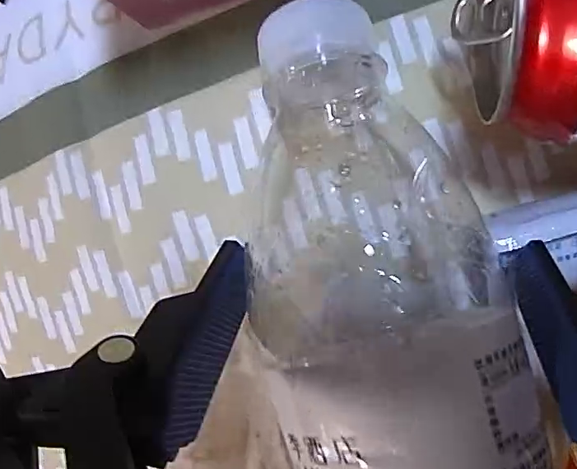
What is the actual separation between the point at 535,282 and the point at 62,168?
0.155 meters

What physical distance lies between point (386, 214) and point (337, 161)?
0.055 ft

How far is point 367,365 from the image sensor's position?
90 millimetres

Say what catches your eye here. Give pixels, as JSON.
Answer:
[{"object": "clear plastic bottle", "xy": [380, 312]}]

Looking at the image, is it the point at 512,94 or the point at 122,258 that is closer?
the point at 512,94

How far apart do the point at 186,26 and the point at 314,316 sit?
0.107 metres

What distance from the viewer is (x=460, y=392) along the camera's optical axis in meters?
0.086

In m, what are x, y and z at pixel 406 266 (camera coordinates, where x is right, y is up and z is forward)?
(0.022, -0.006, 0.096)

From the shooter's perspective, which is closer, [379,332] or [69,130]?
[379,332]

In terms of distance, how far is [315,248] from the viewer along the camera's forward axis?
104mm

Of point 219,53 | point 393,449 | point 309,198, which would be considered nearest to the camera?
point 393,449

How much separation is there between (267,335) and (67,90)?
0.120 meters

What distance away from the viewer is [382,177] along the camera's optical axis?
0.104m

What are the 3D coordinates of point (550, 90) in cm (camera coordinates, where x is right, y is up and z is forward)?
(4.9, 2.6, 8.4)

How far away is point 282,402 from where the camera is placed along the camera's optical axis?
10.2cm

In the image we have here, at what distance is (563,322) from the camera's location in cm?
8.3

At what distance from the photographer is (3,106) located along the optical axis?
0.571ft

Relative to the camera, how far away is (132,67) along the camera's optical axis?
161mm
